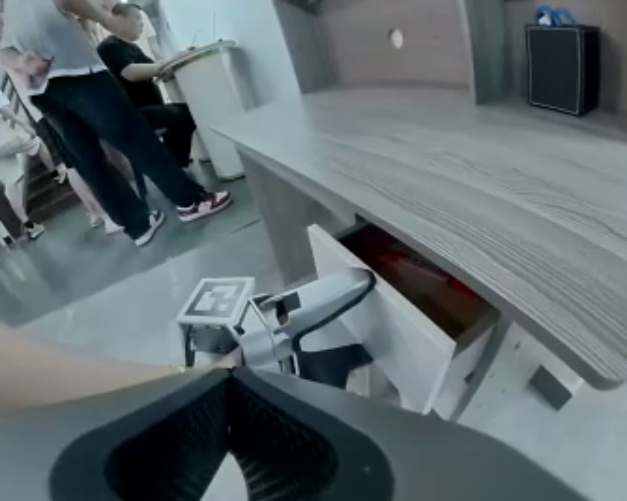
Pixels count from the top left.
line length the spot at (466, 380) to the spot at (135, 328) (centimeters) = 94.5
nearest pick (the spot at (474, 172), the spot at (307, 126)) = spot at (474, 172)
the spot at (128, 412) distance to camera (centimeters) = 5.8
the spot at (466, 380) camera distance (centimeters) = 28.9
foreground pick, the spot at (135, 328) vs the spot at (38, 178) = spot at (135, 328)
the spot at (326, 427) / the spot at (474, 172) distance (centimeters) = 26.8
